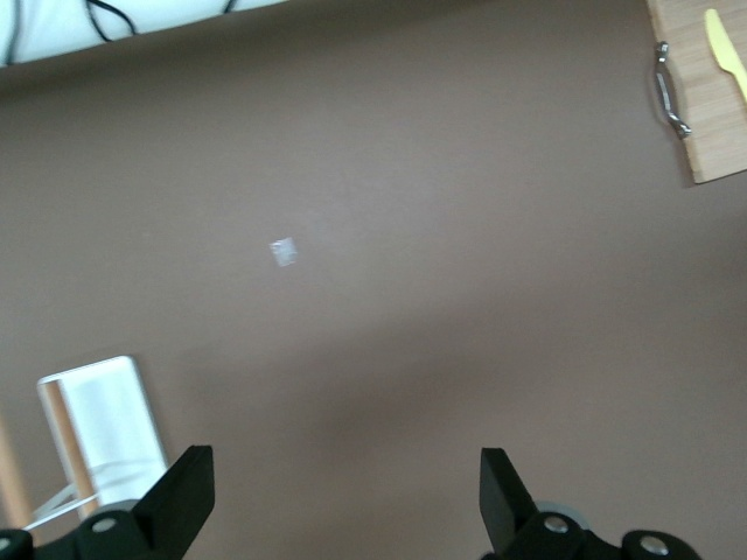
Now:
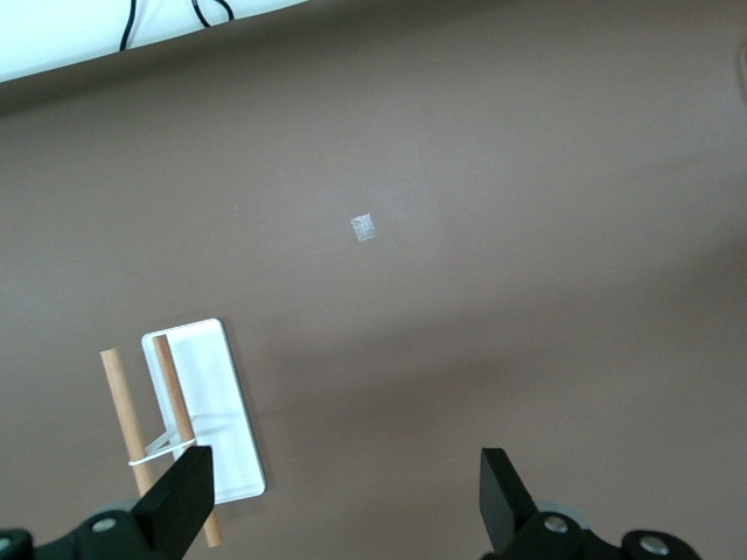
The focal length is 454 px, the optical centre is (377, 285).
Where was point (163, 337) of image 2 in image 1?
[56, 383]
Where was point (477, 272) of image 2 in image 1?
[406, 294]
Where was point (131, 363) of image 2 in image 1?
[28, 410]
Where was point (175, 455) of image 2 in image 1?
[81, 512]
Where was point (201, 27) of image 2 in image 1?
[99, 41]
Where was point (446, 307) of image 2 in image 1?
[375, 332]
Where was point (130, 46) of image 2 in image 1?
[18, 60]
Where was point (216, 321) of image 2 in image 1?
[127, 358]
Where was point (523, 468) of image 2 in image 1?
[462, 495]
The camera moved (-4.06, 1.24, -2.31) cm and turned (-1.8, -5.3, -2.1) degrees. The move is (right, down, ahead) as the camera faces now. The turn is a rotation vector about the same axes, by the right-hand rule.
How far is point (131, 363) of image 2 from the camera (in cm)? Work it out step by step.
Match in image 1: (28, 410)
Lens distortion: small
Corrected for the turn = (28, 410) rotated by (1.8, 5.3, 2.1) degrees = (89, 376)
Shift in x = 89 - 131 = -42 px
Pixels from centre = 89 - 377 = -288 px
Depth = (focal length * move right - pixels from centre * move ahead) / shift = (454 * (-4.06) - (-288) * (-2.31)) / (-42) = (-1843.24 - 665.28) / (-42) = -2508.52 / (-42) = 59.7 cm
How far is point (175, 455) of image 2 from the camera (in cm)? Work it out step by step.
Match in image 1: (81, 512)
Lens distortion: small
Corrected for the turn = (81, 512) rotated by (1.8, 5.3, 2.1) degrees = (134, 474)
Shift in x = 134 - 175 = -41 px
Pixels from centre = 134 - 377 = -243 px
Depth = (focal length * move right - pixels from centre * move ahead) / shift = (454 * (-4.06) - (-243) * (-2.31)) / (-41) = (-1843.24 - 561.33) / (-41) = -2404.57 / (-41) = 58.6 cm
